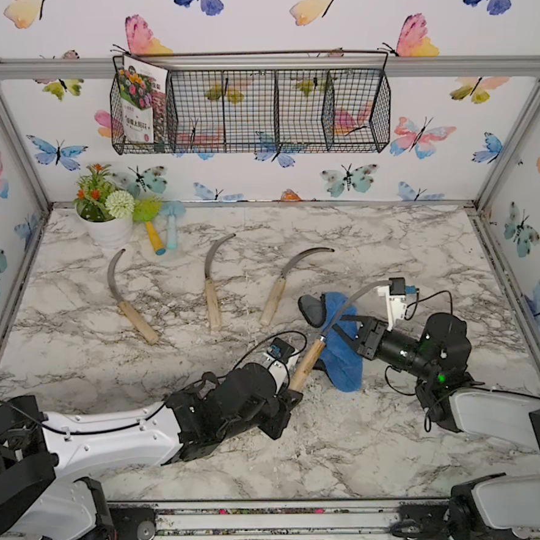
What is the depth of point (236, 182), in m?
1.234
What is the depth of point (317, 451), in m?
0.840
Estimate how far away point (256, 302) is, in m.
1.039
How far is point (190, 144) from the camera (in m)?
1.128
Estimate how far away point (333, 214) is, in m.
1.219
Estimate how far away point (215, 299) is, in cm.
102.6
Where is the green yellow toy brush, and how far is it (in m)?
(146, 211), 1.201 m
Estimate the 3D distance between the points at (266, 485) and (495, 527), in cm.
35.3
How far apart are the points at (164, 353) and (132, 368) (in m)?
0.070
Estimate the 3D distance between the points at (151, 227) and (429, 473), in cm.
80.2
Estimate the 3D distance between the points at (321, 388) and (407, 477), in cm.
21.1
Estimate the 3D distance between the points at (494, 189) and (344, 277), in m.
0.484
